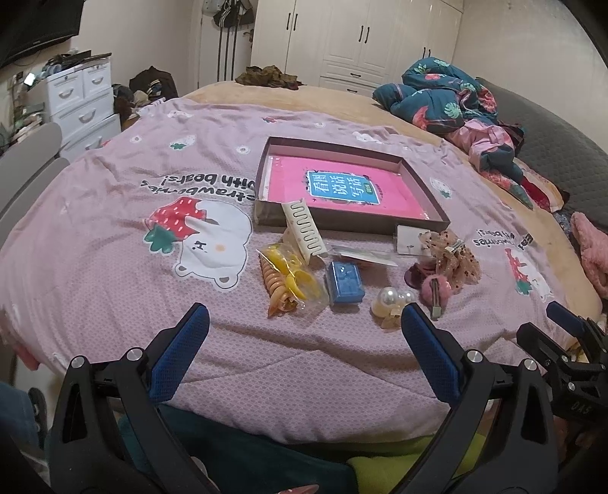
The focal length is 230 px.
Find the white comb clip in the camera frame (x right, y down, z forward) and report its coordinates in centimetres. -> (-0.3, -2.0, 25.8)
